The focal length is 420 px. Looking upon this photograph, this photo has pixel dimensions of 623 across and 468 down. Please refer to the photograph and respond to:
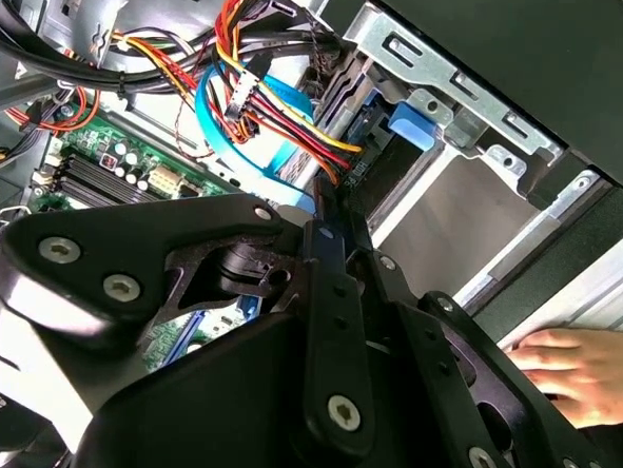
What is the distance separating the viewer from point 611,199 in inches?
5.58

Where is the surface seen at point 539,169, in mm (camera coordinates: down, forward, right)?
(-23, 146, 79)

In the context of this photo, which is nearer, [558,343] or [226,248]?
[226,248]

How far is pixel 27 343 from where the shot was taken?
67 millimetres

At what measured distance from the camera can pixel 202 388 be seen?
66mm

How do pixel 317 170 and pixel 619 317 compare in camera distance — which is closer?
pixel 317 170

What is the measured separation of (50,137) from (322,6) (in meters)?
0.259

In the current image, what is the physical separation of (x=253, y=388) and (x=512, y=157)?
0.127m

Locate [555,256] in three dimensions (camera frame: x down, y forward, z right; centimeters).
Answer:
(0.8, 15.3, 8.9)

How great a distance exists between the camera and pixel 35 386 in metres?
0.070

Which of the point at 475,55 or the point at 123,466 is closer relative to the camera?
the point at 123,466

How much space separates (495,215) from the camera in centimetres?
20.4

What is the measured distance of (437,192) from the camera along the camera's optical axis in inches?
11.06

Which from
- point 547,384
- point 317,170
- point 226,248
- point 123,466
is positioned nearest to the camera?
point 123,466

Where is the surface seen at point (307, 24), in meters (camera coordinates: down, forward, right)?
(-0.106, 0.210, -0.002)

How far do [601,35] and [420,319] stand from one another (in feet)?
0.316

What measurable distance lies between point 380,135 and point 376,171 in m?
0.014

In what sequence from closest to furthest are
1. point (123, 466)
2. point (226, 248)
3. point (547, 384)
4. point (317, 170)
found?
1. point (123, 466)
2. point (226, 248)
3. point (317, 170)
4. point (547, 384)

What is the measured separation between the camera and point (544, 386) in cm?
37.7

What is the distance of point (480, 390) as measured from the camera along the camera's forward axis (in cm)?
10.4

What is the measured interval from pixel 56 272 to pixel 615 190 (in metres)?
0.162

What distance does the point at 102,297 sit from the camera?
0.066 metres

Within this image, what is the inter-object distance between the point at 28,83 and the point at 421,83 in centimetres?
22.5
